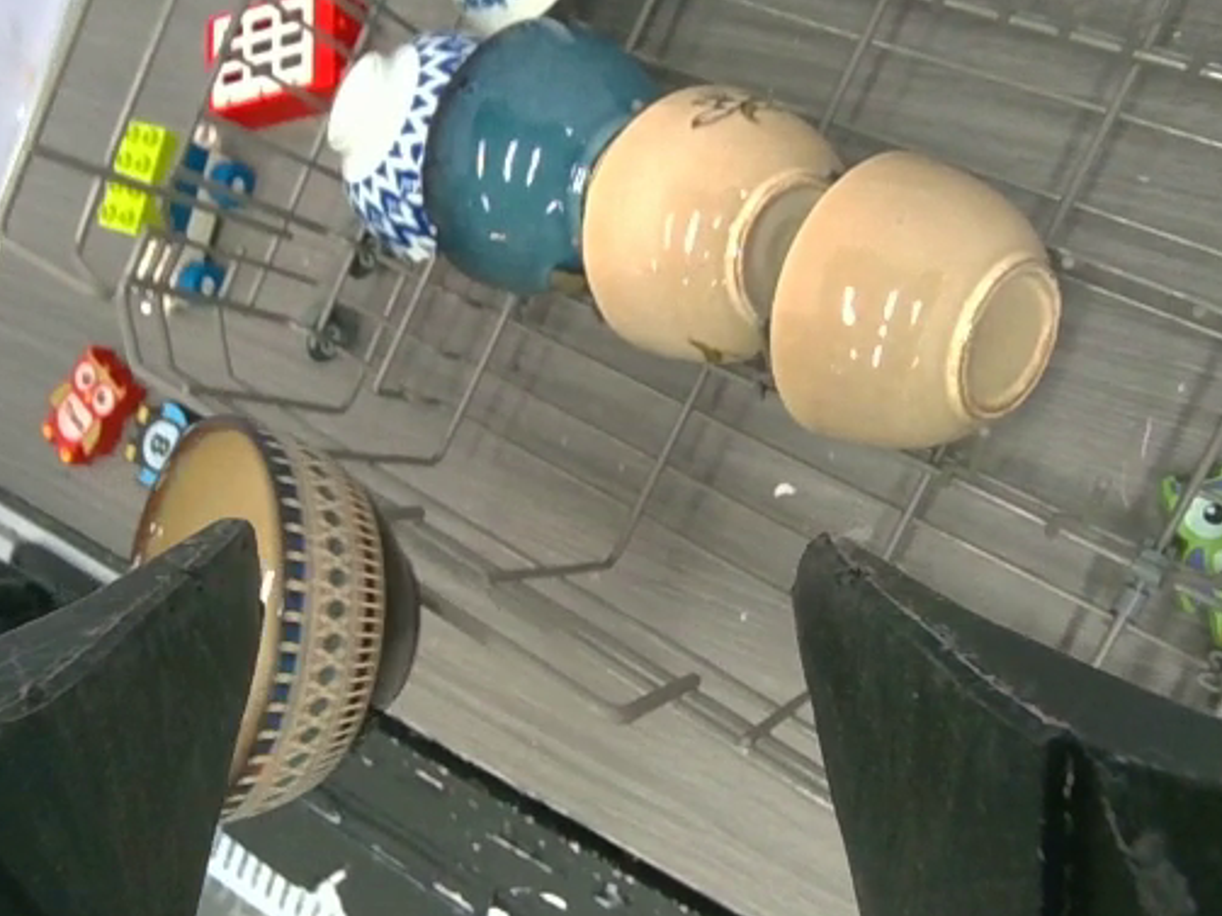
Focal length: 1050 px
The physical width of the beige bowl at 912,336 comes out to 10.3 cm.
The brown bowl at 239,475 lies at roughly 27.8 cm from the camera.
The actual distance between the beige bowl at 912,336 and the red block at 283,57 is close to 42.1 cm.
